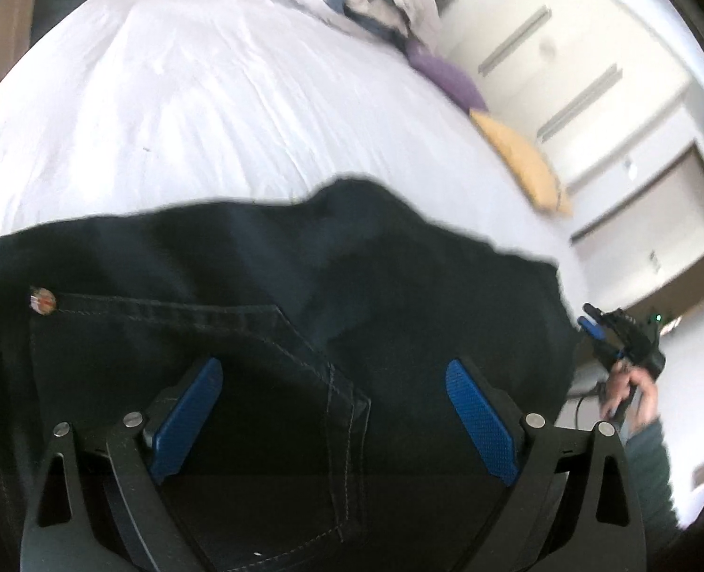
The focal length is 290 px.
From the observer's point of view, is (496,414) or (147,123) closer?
(496,414)

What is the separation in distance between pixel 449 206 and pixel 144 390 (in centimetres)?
42.8

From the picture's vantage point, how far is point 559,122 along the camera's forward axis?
1732 mm

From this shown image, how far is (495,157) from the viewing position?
0.783m

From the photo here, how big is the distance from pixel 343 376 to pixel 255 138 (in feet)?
0.739

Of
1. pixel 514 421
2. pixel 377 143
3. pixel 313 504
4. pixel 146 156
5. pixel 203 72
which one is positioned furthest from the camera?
pixel 377 143

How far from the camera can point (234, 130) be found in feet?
0.760

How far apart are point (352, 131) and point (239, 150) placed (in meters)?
0.190

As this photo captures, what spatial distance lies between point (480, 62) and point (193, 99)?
2.841 metres

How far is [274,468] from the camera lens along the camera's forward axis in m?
0.115

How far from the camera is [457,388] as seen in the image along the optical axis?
9.9 centimetres

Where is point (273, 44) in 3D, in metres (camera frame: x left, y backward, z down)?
(0.139, -0.392, -0.451)

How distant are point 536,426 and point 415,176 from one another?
38.5cm

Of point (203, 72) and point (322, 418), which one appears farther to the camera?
point (203, 72)

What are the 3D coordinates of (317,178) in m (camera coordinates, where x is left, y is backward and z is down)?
(0.032, -0.262, -0.101)

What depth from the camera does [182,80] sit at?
0.741 ft

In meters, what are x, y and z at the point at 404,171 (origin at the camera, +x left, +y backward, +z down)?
(-0.076, -0.384, -0.160)

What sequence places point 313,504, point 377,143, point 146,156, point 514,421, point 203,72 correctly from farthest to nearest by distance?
1. point 377,143
2. point 203,72
3. point 146,156
4. point 313,504
5. point 514,421

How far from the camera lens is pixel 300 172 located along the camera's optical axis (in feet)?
0.827

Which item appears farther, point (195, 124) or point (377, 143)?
point (377, 143)

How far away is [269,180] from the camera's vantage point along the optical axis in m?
0.226

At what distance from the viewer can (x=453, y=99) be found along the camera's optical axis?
83.2cm

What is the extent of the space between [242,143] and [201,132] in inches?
1.61
